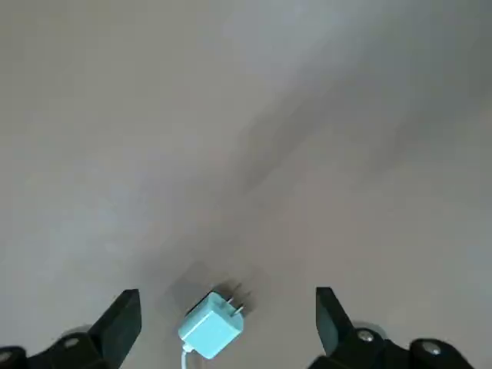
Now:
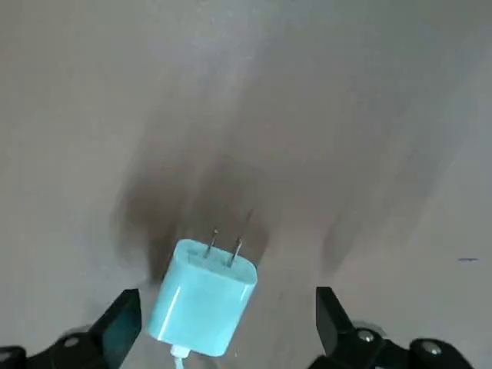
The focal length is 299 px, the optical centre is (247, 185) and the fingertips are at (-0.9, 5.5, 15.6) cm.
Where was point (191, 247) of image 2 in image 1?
[216, 299]
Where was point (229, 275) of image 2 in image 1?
[229, 322]
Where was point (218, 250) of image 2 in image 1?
[228, 305]
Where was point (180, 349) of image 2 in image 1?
[187, 347]
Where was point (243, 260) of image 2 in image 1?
[238, 314]
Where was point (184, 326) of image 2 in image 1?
[196, 336]
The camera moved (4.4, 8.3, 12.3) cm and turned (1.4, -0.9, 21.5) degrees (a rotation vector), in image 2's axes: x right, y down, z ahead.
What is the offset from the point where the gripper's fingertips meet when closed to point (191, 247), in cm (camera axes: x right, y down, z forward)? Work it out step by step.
Match in image 1: (216, 299)
Lens distortion: small
Corrected for the turn = (216, 299) rotated by (-1.4, 0.9, -21.5) degrees = (266, 310)
Disparity in x = 266 - 191 = 75 px
Pixels from centre = 266 - 247 = 19 px
Depth = (focal length · move right - pixels from centre · move ahead) / disparity = (299 · 4.4 - 19 · 12.3) / 75 = (1315.6 - 233.7) / 75 = 1081.9 / 75 = 14.4 cm
Right of the camera = (x - centre x) · depth / focal length = (191 - 247) · 14.4 / 299 = -2.7 cm
Down from the camera = (y - centre y) · depth / focal length = (247 - 185) · 14.4 / 299 = 3.0 cm
From the fingertips = (right, down, depth) - fingertips = (-2.7, 3.0, 14.4) - (-0.9, 5.5, 15.6) = (-1.8, -2.5, -1.2) cm
Between the fingers? no
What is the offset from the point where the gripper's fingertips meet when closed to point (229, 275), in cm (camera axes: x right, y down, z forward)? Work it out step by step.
Match in image 1: (229, 322)
Lens distortion: small
Corrected for the turn = (229, 322) rotated by (-1.4, 0.9, -21.5) degrees = (287, 327)
Disparity in x = 287 - 229 = 58 px
Pixels from centre = 287 - 247 = 40 px
Depth = (focal length · move right - pixels from centre · move ahead) / disparity = (299 · 4.4 - 40 · 12.3) / 58 = (1315.6 - 492) / 58 = 823.6 / 58 = 14.2 cm
Right of the camera = (x - centre x) · depth / focal length = (229 - 247) · 14.2 / 299 = -0.9 cm
Down from the camera = (y - centre y) · depth / focal length = (275 - 185) · 14.2 / 299 = 4.3 cm
From the fingertips = (right, down, depth) - fingertips = (-0.9, 4.3, 14.2) - (-0.9, 5.5, 15.6) = (0.0, -1.2, -1.4) cm
Between the fingers? maybe
